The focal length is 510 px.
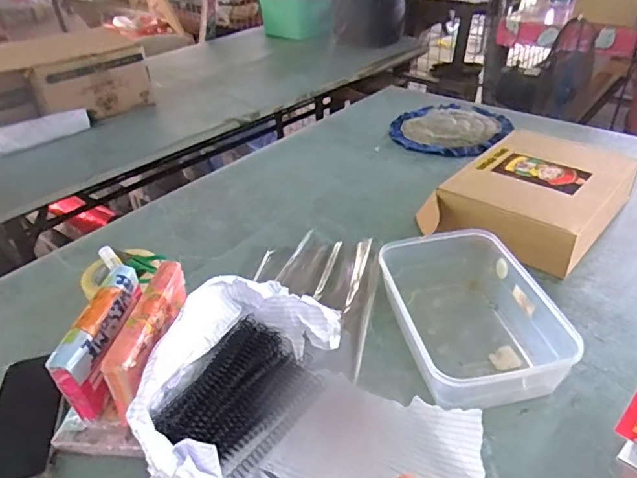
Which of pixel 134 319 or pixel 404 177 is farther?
pixel 404 177

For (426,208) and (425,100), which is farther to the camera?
(425,100)

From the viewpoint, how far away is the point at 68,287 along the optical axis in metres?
0.755

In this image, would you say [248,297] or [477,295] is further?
[477,295]

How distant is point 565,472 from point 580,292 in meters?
0.270

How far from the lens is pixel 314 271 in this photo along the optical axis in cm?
75.3

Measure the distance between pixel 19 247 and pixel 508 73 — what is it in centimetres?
162.8

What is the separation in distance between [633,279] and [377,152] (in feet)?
1.736

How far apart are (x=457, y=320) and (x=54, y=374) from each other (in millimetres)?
453

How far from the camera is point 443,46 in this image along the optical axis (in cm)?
247.7

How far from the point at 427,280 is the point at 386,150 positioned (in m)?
0.447

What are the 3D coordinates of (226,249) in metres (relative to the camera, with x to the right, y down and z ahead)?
(-0.144, 0.016, 0.794)

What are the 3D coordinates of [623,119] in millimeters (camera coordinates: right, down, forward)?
(1122, -439, 1873)

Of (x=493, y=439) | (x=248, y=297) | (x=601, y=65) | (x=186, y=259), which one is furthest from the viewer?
(x=601, y=65)

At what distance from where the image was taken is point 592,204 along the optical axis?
2.340 ft

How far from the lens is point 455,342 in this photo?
60.4 cm

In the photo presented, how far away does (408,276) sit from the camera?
68.4cm

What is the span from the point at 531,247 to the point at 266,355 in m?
0.390

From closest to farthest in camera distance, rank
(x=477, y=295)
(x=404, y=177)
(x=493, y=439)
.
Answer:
(x=493, y=439)
(x=477, y=295)
(x=404, y=177)

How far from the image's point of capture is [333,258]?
0.756 m

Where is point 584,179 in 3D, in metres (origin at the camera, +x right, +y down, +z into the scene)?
(0.403, -0.091, 0.772)

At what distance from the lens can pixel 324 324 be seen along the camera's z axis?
59.0cm

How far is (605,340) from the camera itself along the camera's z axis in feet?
1.984
